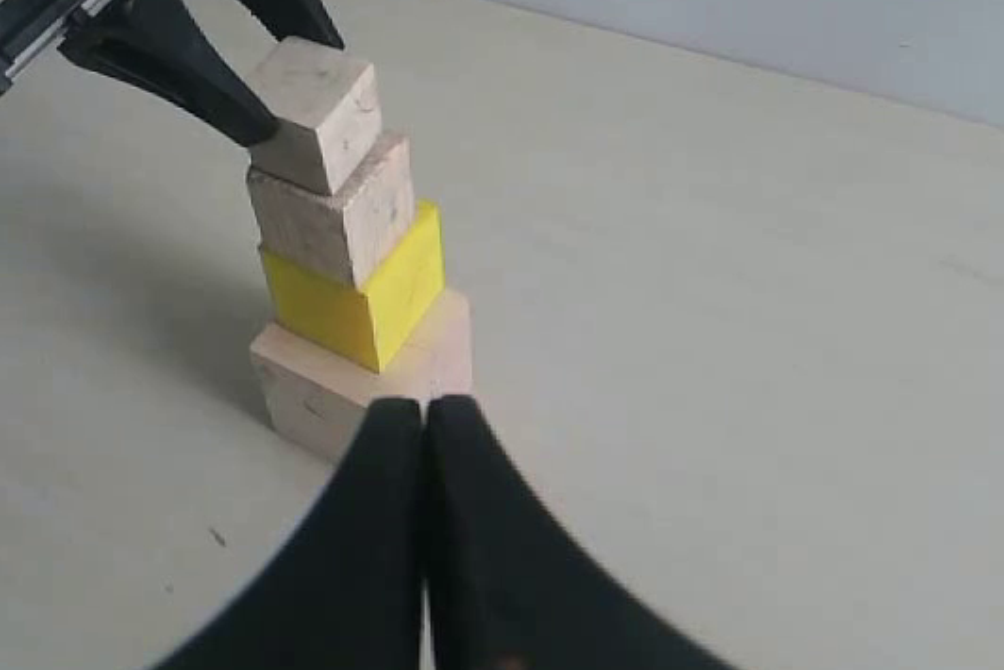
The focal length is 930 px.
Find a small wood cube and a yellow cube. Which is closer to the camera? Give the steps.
Small wood cube: pixel (321, 91), depth: about 34.9 cm
Yellow cube: pixel (367, 323), depth: about 41.2 cm
Compare the depths: 34.9 < 41.2
Answer: small wood cube
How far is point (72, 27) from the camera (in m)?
0.306
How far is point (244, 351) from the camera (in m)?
0.560
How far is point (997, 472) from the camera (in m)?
0.465
